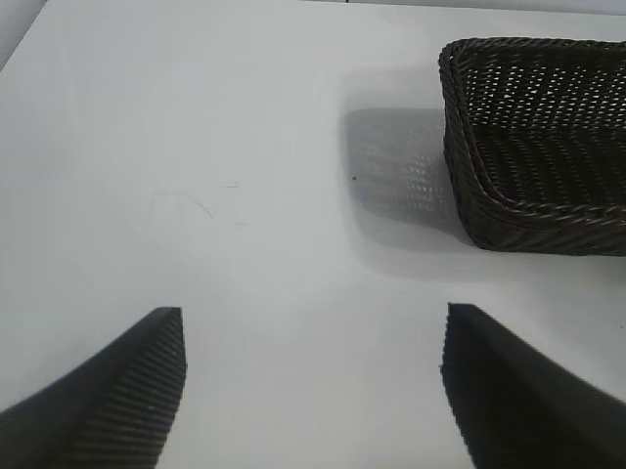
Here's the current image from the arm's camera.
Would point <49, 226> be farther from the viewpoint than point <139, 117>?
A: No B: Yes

A

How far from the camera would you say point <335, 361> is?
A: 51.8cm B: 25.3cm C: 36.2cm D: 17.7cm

C

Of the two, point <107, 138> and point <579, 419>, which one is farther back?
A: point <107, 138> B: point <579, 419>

A

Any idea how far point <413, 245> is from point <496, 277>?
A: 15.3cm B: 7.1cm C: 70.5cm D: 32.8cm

B

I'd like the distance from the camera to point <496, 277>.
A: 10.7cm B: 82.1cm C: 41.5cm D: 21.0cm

C

